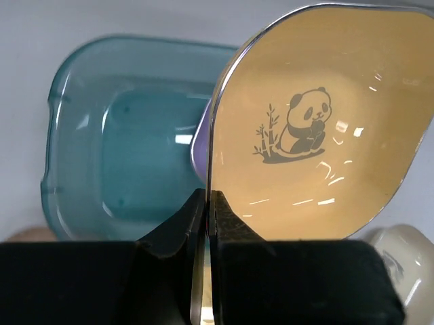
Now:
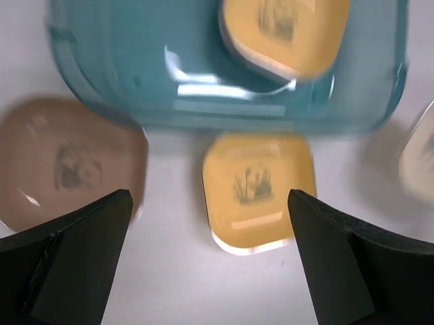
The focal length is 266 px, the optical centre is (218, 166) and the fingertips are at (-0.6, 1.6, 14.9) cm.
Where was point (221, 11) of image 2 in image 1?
[191, 153]
